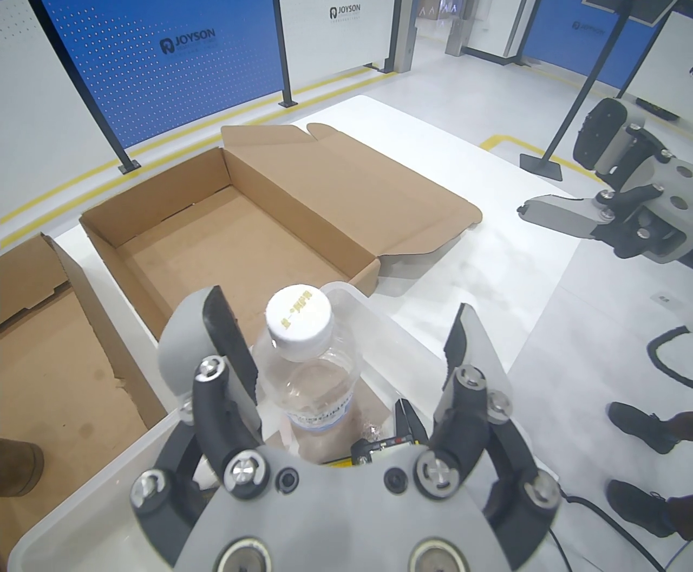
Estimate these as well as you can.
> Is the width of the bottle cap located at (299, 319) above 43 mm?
no
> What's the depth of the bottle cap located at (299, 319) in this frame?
The z-distance from the camera to the bottle cap located at (299, 319) is 11.2 cm.
